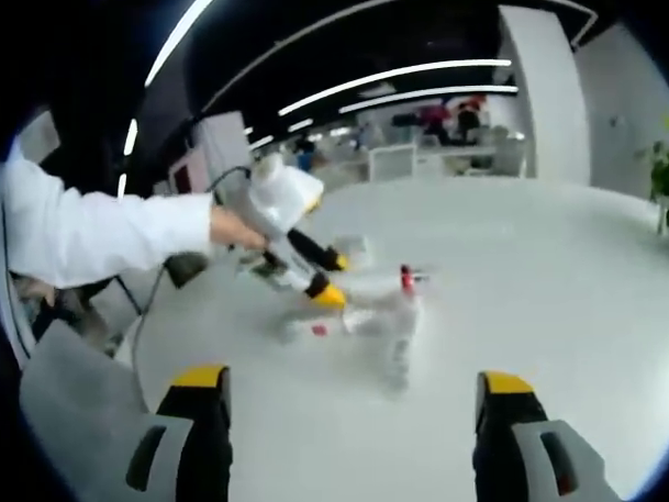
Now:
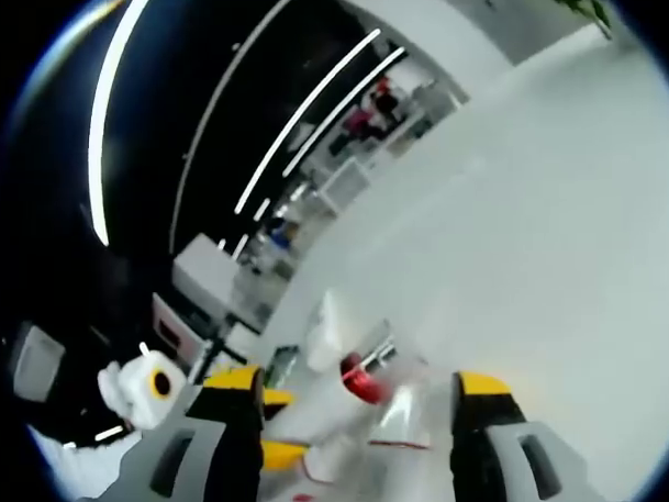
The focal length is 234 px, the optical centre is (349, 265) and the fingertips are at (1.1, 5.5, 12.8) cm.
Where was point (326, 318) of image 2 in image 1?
[366, 250]
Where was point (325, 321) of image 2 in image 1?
[366, 252]
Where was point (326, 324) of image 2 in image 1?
[367, 254]
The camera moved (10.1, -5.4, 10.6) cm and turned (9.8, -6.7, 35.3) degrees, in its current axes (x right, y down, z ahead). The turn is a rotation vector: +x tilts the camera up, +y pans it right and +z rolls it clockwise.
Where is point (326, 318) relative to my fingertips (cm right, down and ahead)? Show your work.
Same point in image 1: (366, 250)
Lens distortion: small
With the camera's turn undone = (366, 250) rotated by (-9.8, 6.7, -35.3) degrees = (392, 272)
Parallax in x = 392 − 326 = 66 px
Pixels from centre = 392 − 349 = 43 px
Depth = (focal length × move right − pixels from centre × move ahead) / parallax = (234 × 10.1 − 43 × 10.6) / 66 = (2363.4 − 455.8) / 66 = 1907.6 / 66 = 28.9 cm
Right of the camera ≈ -2.9 cm
Down from the camera ≈ 6.7 cm
From the fingertips = (right, down, depth) − fingertips = (-2.9, 6.7, 28.9) − (1.1, 5.5, 12.8) = (-4.0, 1.2, 16.1) cm
Between the fingers? no
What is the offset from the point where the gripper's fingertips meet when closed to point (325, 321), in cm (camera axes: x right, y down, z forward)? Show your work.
Same point in image 1: (366, 252)
Lens distortion: small
With the camera's turn undone = (366, 252) rotated by (-9.8, 6.7, -35.3) degrees = (393, 274)
Parallax in x = 393 − 325 = 68 px
Pixels from centre = 393 − 349 = 44 px
Depth = (focal length × move right − pixels from centre × move ahead) / parallax = (234 × 10.1 − 44 × 10.6) / 68 = (2363.4 − 466.4) / 68 = 1897 / 68 = 27.9 cm
Right of the camera ≈ -2.9 cm
Down from the camera ≈ 6.9 cm
From the fingertips = (right, down, depth) − fingertips = (-2.9, 6.9, 27.9) − (1.1, 5.5, 12.8) = (-4.0, 1.4, 15.1) cm
Between the fingers? no
